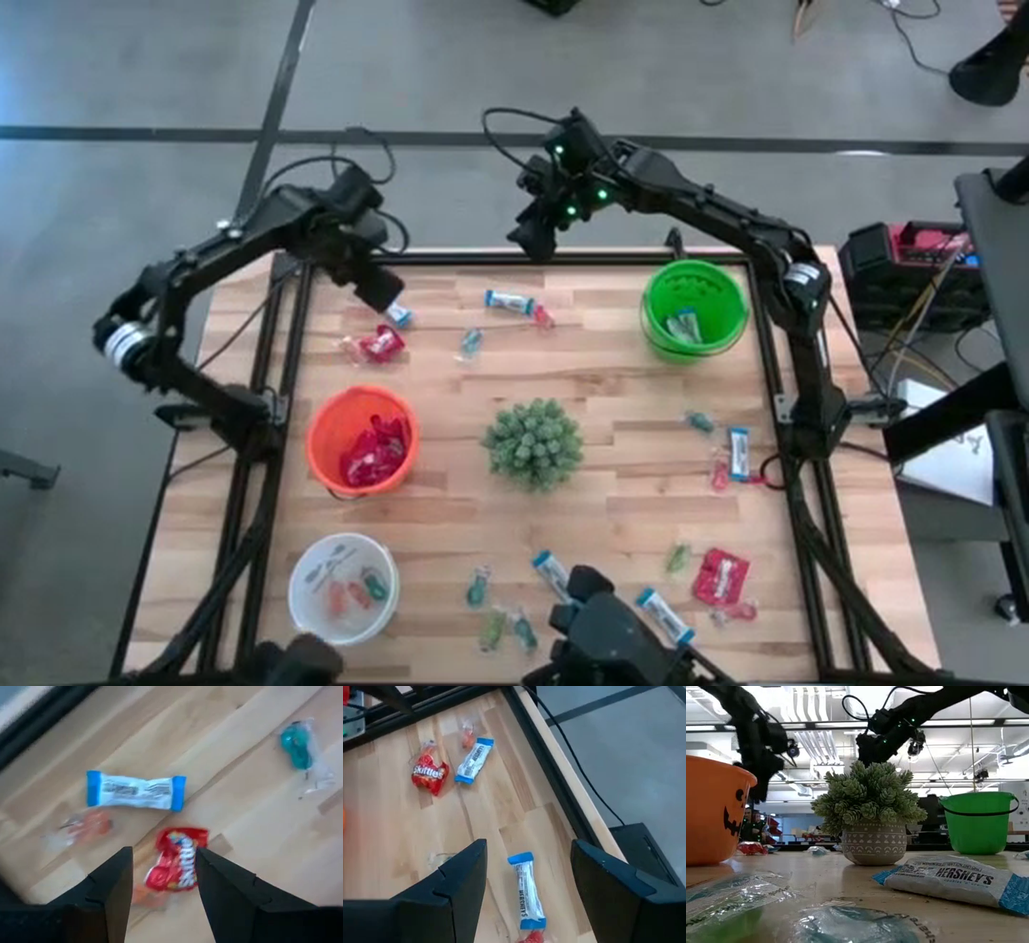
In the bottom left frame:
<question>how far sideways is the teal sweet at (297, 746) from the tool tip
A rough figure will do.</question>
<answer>right: 139 millimeters</answer>
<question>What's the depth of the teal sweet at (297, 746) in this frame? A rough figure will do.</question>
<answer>about 224 millimeters</answer>
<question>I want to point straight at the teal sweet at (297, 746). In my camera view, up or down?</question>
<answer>up</answer>
